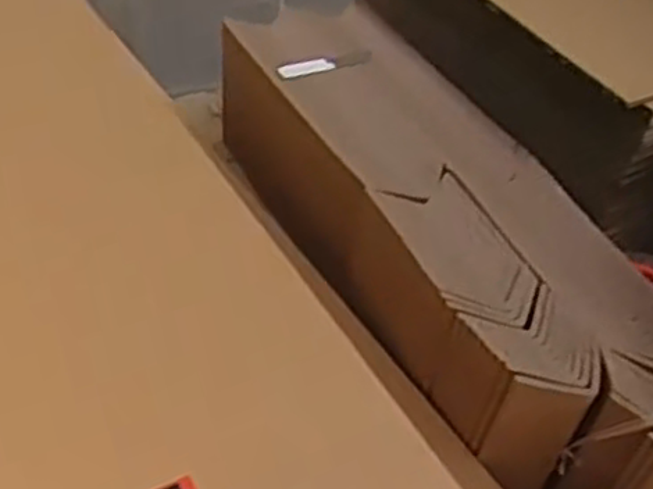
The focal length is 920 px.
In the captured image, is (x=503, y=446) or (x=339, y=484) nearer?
(x=339, y=484)

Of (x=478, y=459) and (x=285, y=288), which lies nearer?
(x=285, y=288)

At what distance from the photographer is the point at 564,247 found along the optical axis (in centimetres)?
79.2

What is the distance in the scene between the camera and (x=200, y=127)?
3.847ft

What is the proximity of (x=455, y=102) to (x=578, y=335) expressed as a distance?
33.1cm

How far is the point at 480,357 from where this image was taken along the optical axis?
70.6cm

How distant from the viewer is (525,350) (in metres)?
0.711

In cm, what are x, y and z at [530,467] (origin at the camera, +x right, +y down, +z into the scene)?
(16.9, 18.5, 75.5)

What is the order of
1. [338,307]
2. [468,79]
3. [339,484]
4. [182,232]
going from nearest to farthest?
[339,484]
[182,232]
[338,307]
[468,79]

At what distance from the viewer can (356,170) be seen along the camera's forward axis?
84.6 centimetres

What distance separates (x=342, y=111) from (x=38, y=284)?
408 mm

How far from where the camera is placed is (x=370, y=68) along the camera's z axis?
0.969 m

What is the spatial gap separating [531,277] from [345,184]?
0.651 ft

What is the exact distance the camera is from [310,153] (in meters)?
0.914

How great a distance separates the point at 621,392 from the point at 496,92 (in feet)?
1.393

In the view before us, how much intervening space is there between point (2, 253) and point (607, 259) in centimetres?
49.2

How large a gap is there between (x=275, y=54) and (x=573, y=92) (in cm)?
31.3

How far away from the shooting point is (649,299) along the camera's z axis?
754mm

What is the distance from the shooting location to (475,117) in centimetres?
93.7

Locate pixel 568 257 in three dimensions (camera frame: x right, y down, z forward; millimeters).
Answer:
(207, 11, 783)

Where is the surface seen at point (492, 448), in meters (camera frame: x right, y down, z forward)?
(0.137, 0.168, 0.753)

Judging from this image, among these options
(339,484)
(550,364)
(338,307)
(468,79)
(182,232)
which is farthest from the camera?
(468,79)
